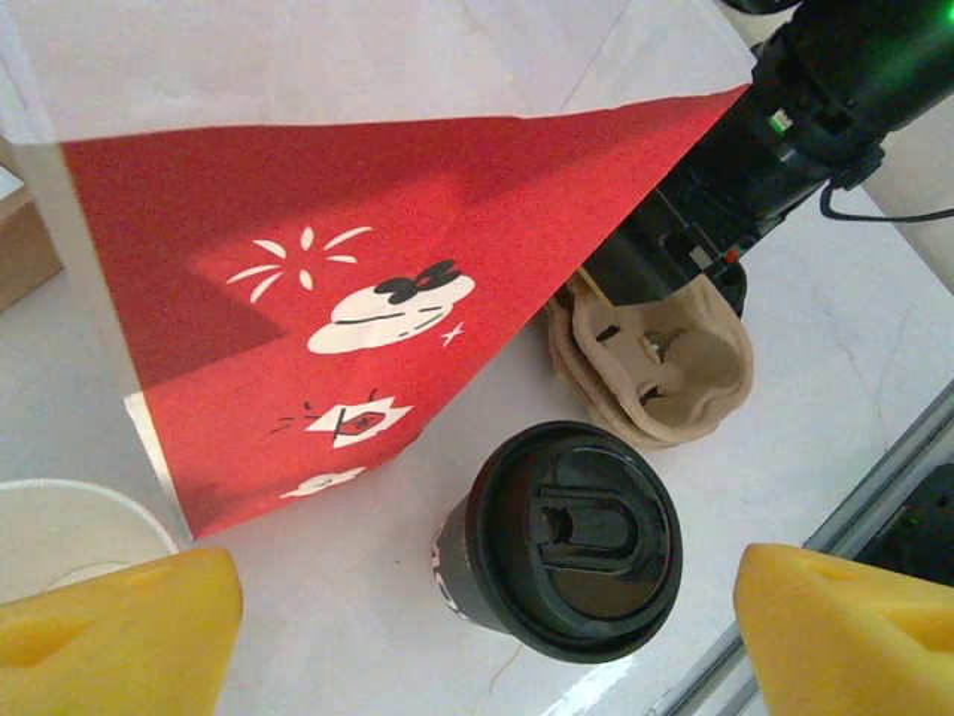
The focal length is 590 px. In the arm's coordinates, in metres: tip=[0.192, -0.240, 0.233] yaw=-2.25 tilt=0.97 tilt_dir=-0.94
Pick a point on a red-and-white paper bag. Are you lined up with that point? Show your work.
Red-and-white paper bag: at (343, 299)
Where the gripper would land if lowered vertically: (324, 630)
Error right in the picture ≈ -0.026 m (measured in the arm's xy plane; from this camera angle, the point appears right of the landing spot)
Error up in the picture ≈ 0.048 m
Picture right, in the arm's axes = (cos(yaw), sin(yaw)) = (cos(-2.25), sin(-2.25)) = (-0.628, -0.778)
Picture up, in the arm's axes = (-sin(yaw), cos(yaw)) = (0.778, -0.628)
Move = error right × picture right + error up × picture up = -0.026 × (-0.628, -0.778) + 0.048 × (0.778, -0.628) = (0.054, -0.010) m
Target = tip + move = (0.192, -0.240) + (0.054, -0.010) = (0.246, -0.250) m
Length of the move = √(0.054² + (-0.010)²) = 0.055 m
Lined up (within 0.02 m)? 0.055 ≥ 0.02, so no
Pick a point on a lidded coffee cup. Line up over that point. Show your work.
Lidded coffee cup: at (574, 537)
Where the gripper would land if lowered vertically: (324, 630)
Error right in the picture ≈ 0.068 m
Error up in the picture ≈ 0.025 m
Picture right, in the arm's axes = (cos(yaw), sin(yaw)) = (cos(-2.25), sin(-2.25)) = (-0.628, -0.778)
Picture up, in the arm's axes = (-sin(yaw), cos(yaw)) = (0.778, -0.628)
Move = error right × picture right + error up × picture up = 0.068 × (-0.628, -0.778) + 0.025 × (0.778, -0.628) = (-0.023, -0.069) m
Target = tip + move = (0.192, -0.240) + (-0.023, -0.069) = (0.169, -0.309) m
Length of the move = √((-0.023)² + (-0.069)²) = 0.073 m
Lined up to begin with (within 0.02 m)? 0.073 ≥ 0.02, so no
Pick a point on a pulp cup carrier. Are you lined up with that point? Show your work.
Pulp cup carrier: at (662, 366)
Where the gripper would land if lowered vertically: (324, 630)
Error right in the picture ≈ 0.191 m
Error up in the picture ≈ 0.154 m
Picture right, in the arm's axes = (cos(yaw), sin(yaw)) = (cos(-2.25), sin(-2.25)) = (-0.628, -0.778)
Picture up, in the arm's axes = (-sin(yaw), cos(yaw)) = (0.778, -0.628)
Move = error right × picture right + error up × picture up = 0.191 × (-0.628, -0.778) + 0.154 × (0.778, -0.628) = (0.000, -0.245) m
Target = tip + move = (0.192, -0.240) + (0.000, -0.245) = (0.192, -0.485) m
Length of the move = √(0.000² + (-0.245)²) = 0.245 m
Lined up (within 0.02 m)? 0.245 ≥ 0.02, so no
